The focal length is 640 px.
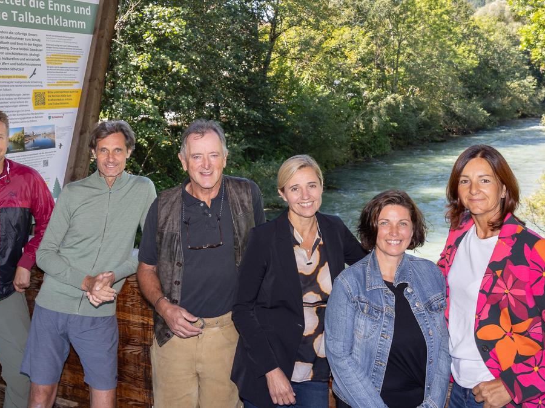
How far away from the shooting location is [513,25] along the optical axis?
86.3 ft

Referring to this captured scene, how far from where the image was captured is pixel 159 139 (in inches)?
439

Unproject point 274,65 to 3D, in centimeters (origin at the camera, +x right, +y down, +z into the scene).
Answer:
(4, -373, 1732)

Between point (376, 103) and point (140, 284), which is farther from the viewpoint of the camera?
point (376, 103)

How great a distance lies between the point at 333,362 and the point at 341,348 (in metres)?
0.05

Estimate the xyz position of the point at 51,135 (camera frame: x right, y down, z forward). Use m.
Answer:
(-1.12, -0.35, 3.22)

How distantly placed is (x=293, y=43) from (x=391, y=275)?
684 inches

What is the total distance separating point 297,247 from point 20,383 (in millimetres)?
1436

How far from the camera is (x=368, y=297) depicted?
6.15 ft

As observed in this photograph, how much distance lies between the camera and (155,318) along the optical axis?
2.24m

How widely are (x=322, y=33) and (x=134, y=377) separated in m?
18.6

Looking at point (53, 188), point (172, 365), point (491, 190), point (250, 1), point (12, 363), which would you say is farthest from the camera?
point (250, 1)

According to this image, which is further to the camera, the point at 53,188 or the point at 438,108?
the point at 438,108

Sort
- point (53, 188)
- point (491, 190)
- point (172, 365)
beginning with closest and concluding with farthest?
1. point (491, 190)
2. point (172, 365)
3. point (53, 188)

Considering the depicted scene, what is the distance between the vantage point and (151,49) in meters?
11.3

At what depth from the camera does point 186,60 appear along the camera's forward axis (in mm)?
12082

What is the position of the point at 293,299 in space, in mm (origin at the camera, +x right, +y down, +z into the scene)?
(63, 291, 1962)

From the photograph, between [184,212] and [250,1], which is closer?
[184,212]

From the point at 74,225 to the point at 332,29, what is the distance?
1966cm

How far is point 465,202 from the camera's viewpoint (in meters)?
1.88

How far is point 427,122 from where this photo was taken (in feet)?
75.1

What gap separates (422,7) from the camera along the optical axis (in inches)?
986

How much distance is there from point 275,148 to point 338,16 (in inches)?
278
